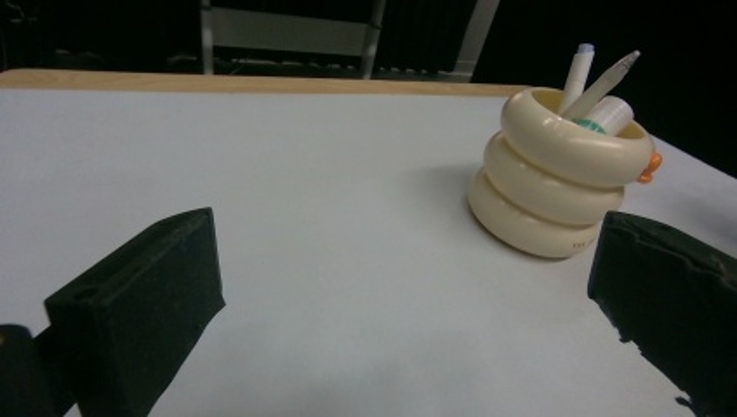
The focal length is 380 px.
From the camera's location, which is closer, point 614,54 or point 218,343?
point 218,343

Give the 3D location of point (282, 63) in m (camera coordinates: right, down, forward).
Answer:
(-0.482, -0.814, 2.103)

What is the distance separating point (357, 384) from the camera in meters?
0.18

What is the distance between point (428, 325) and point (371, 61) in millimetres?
1853

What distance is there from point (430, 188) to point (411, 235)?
70mm

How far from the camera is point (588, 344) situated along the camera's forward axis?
0.23 meters

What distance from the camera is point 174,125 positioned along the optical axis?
0.32m

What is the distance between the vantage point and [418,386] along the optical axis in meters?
0.18

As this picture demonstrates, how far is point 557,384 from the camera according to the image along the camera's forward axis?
0.20 m

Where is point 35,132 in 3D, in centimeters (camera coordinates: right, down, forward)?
(-24.5, -5.6, 27.6)

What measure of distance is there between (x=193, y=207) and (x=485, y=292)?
7.81 inches

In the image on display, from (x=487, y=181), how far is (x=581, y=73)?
0.328 feet

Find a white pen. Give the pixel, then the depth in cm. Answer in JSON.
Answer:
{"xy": [600, 84], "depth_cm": 25.7}

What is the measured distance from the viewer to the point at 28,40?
1.29 metres

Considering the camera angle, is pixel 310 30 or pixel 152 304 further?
pixel 310 30

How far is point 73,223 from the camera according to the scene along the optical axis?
217 millimetres

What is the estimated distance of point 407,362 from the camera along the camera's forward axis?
0.19 metres

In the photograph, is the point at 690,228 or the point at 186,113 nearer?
the point at 186,113
